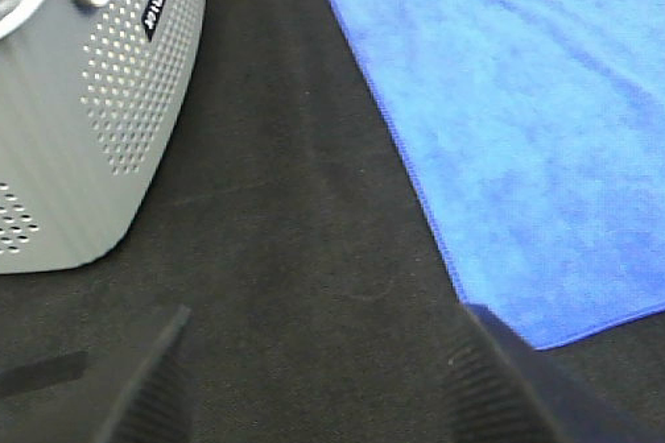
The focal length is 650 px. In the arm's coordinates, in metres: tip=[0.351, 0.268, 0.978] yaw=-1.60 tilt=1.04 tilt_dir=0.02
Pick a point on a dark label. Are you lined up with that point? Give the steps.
Dark label: pixel (153, 5)
Where the gripper would land if lowered vertically: below the picture
Offset right in the picture: about -0.124 m
Offset up in the picture: about 0.330 m
Picture right, in the arm's axes = (cos(yaw), sin(yaw)) = (cos(-1.60), sin(-1.60)) = (-0.029, -1.000)
Picture up, in the arm's axes = (-sin(yaw), cos(yaw)) = (1.000, -0.029)
Move = offset right * picture right + offset up * picture up = -0.124 * (-0.029, -1.000) + 0.330 * (1.000, -0.029) = (0.334, 0.114) m
Goal = tip + move = (0.351, 0.268) + (0.334, 0.114) = (0.685, 0.382) m
Length of the move = sqrt(0.334^2 + 0.114^2) = 0.353 m
Lined up (within 0.02 m)? 0.353 >= 0.02, so no
